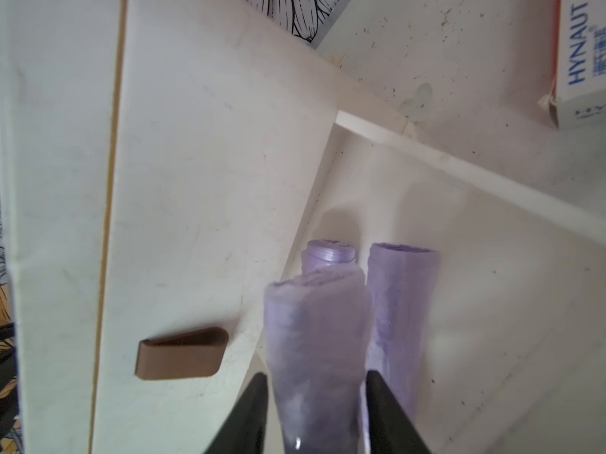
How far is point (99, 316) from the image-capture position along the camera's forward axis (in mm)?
98

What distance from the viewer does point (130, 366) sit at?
11.5 cm

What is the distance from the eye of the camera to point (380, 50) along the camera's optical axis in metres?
0.279

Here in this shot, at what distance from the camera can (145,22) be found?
71 mm

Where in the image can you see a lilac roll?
(314, 326)

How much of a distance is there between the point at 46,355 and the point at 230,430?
79 millimetres

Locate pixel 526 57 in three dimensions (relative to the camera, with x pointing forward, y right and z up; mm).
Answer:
(182, 164, 116)

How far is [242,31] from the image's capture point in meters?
0.085

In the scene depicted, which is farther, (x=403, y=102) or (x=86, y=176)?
(x=403, y=102)

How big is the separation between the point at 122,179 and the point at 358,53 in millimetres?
306

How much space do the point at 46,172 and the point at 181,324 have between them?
7.5cm

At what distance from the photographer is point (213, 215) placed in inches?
4.15

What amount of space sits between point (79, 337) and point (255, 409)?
0.243 feet

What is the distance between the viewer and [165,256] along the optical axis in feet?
0.334

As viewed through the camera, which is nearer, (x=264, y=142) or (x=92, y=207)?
(x=92, y=207)

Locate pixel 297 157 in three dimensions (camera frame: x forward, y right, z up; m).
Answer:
(0.115, -0.002, 0.029)

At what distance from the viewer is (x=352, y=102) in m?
0.126

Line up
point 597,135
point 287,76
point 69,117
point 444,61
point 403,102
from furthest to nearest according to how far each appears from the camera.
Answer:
point 403,102 → point 444,61 → point 597,135 → point 287,76 → point 69,117
